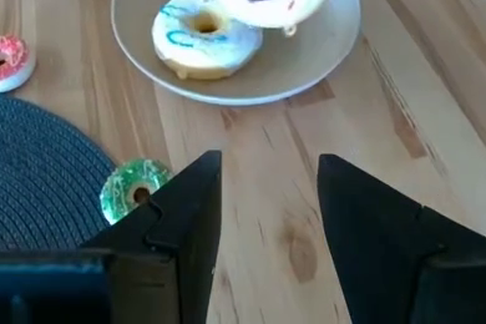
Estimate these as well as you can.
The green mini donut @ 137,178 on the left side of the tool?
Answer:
Yes.
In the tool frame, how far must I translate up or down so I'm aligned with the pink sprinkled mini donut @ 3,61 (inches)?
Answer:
0.9 inches down.
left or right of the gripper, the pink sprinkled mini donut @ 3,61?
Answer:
Left.
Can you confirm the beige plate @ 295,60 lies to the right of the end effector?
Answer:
Yes.
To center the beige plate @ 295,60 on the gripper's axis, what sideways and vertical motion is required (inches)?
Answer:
1.2 inches right, 0.8 inches down.
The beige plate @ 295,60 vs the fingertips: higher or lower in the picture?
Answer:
Higher.
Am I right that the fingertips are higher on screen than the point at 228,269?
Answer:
Yes.
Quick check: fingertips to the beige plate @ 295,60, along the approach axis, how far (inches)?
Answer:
8.5 inches.
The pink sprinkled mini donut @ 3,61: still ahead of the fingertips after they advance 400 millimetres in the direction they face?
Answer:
No.
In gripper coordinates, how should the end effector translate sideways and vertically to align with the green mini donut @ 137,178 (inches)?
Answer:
3.0 inches left, 3.0 inches down.
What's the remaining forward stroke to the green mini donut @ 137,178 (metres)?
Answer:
0.127 metres.
